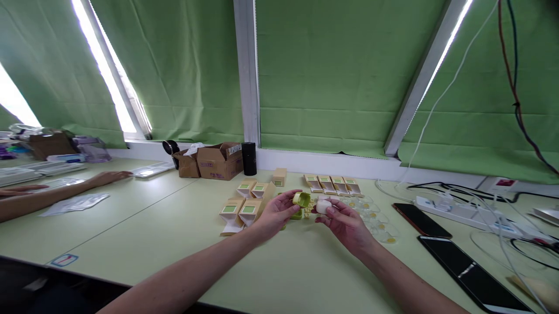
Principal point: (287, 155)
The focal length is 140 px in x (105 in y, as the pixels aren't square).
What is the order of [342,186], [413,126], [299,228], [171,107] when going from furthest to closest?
[171,107], [413,126], [342,186], [299,228]

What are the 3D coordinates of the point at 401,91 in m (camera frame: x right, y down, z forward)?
(0.526, -0.395, 0.645)

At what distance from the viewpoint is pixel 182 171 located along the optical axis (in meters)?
0.674

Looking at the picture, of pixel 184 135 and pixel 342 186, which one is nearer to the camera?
pixel 342 186

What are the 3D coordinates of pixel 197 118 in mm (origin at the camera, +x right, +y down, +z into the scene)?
(-523, -285, 814)

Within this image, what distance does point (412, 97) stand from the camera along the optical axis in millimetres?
603

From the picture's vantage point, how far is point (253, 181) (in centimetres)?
59.9

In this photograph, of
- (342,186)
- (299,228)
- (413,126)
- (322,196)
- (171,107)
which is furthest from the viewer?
(171,107)

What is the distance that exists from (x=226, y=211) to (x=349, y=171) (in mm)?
608

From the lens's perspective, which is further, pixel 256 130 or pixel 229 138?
pixel 229 138

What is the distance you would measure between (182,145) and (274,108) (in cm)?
52.4

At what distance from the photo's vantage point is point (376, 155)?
75.1cm

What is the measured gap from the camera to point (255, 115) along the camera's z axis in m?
0.741

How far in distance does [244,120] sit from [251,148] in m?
0.234

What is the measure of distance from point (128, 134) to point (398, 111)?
1.681 metres

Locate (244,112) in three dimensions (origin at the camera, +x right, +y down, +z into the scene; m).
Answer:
(-0.224, -0.303, 0.735)

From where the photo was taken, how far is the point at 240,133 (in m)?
0.869

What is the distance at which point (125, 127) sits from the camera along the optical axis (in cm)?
130.4

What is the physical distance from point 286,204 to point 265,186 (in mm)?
184

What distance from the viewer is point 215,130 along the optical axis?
83.1 cm

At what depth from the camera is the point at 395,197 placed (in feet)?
1.882

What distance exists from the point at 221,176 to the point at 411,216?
0.756m

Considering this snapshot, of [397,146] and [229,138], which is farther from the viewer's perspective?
[229,138]
